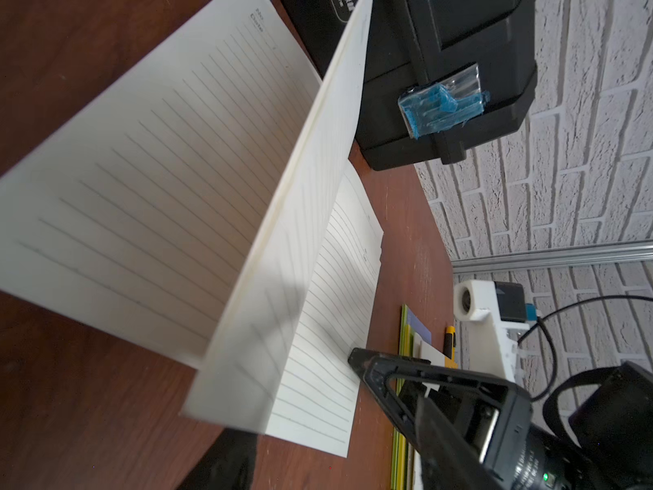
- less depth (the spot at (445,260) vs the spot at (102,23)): spot at (102,23)
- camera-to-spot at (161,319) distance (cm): 13.3
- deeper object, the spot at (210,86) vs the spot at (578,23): spot at (578,23)
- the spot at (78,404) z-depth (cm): 10.6
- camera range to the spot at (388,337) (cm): 35.2
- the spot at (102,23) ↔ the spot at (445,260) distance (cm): 75.5
